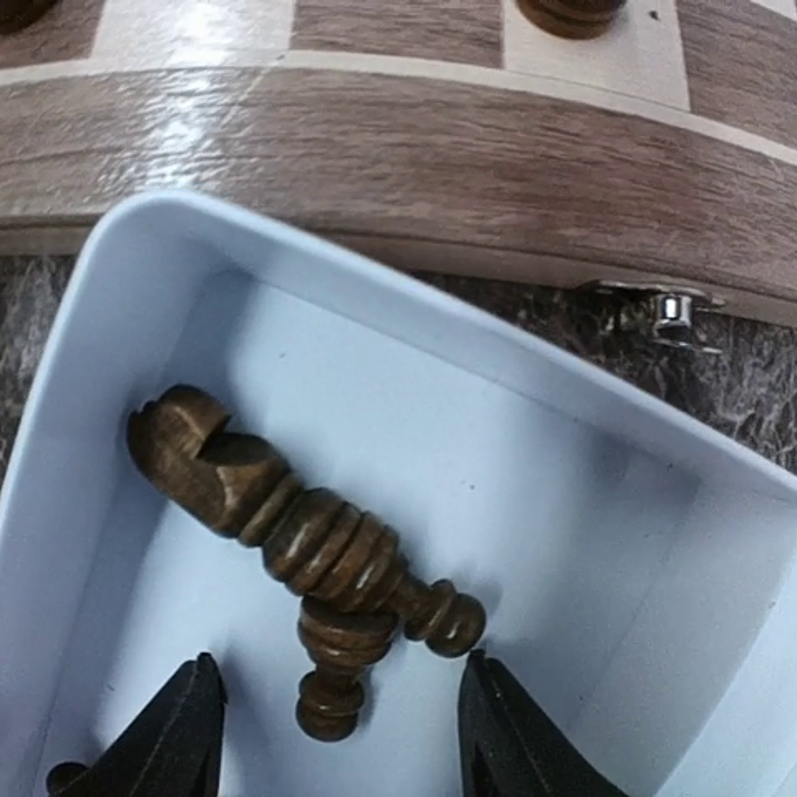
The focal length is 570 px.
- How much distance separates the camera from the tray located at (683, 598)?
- approximately 8.4 cm
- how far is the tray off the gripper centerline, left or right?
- 6.0 cm right
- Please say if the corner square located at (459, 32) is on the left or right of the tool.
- right
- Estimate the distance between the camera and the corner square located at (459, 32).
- approximately 6.8 cm
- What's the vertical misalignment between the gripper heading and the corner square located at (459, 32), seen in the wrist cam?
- 10.5 cm up
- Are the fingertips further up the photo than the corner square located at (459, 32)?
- no
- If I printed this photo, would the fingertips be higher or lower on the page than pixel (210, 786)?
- higher
